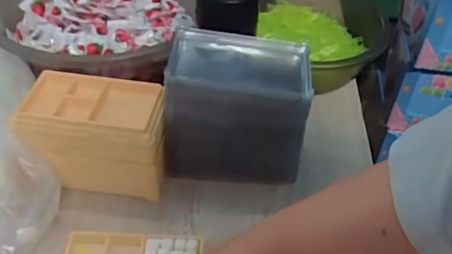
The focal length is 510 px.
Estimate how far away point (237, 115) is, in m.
0.494
